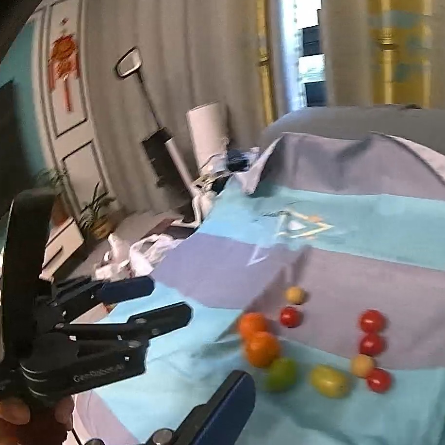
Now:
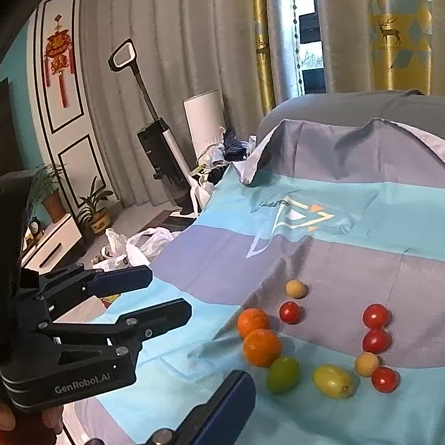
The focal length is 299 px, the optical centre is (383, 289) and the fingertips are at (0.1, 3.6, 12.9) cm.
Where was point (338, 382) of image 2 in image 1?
[334, 382]
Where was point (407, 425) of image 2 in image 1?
[399, 422]
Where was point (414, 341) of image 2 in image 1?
[408, 344]
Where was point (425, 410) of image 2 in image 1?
[416, 409]
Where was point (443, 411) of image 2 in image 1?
[434, 410]
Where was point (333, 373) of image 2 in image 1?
[330, 374]
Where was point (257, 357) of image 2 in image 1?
[258, 358]
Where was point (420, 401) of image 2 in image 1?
[412, 401]
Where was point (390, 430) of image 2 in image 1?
[383, 427]
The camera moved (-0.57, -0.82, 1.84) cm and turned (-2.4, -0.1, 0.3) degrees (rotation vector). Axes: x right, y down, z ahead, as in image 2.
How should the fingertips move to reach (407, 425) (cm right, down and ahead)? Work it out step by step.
Same point in image 1: (399, 422)
Lens distortion: large, but it has little effect on this depth
Without the rotation = (399, 422) rotated by (2.4, 0.1, -0.3) degrees = (400, 407)
Parallax in y = 407 - 425 = -18 px
Pixels from centre = 407 - 289 = 118 px
Depth = (focal length * move down - pixels from centre * move ahead) / parallax = (299 * (-0.82) - 118 * 1.84) / (-18) = (-245.18 - 217.12) / (-18) = -462.3 / (-18) = 25.7 cm
Right of the camera ~ 2.3 cm
Down from the camera ~ 12.6 cm
Offset = (right, down, depth) - fingertips = (2.3, 12.6, 25.7) - (0.1, 3.6, 12.9) = (2.2, 9.0, 12.8) cm
Between the fingers? no
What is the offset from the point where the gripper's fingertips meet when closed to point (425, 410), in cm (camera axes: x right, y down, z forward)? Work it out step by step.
Same point in image 1: (416, 409)
Lens distortion: too large to triangulate
Depth by eye ~ 26.6 cm
Right of the camera ~ 4.0 cm
Down from the camera ~ 11.6 cm
Offset = (right, down, depth) - fingertips = (4.0, 11.6, 26.6) - (0.1, 3.6, 12.9) = (3.9, 8.0, 13.7) cm
Between the fingers? no
